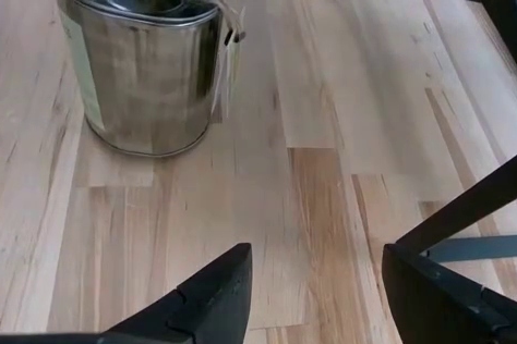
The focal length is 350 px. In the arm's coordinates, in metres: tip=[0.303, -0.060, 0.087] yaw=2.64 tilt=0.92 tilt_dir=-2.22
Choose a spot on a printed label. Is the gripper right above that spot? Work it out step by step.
Printed label: at (73, 31)
Where the gripper would land: (272, 323)
Gap right in the picture ≈ -0.109 m
Gap up in the picture ≈ 0.108 m
Picture right, in the arm's axes = (cos(yaw), sin(yaw)) = (cos(2.64), sin(2.64)) = (-0.877, 0.481)
Picture up, in the arm's axes = (-sin(yaw), cos(yaw)) = (-0.481, -0.877)
Move = gap right × picture right + gap up × picture up = -0.109 × (-0.877, 0.481) + 0.108 × (-0.481, -0.877) = (0.044, -0.147) m
Goal = tip + move = (0.303, -0.060) + (0.044, -0.147) = (0.347, -0.207) m
Distance to move = √(0.044² + (-0.147)²) = 0.153 m
Lined up (within 0.02 m)? 0.153 ≥ 0.02, so no
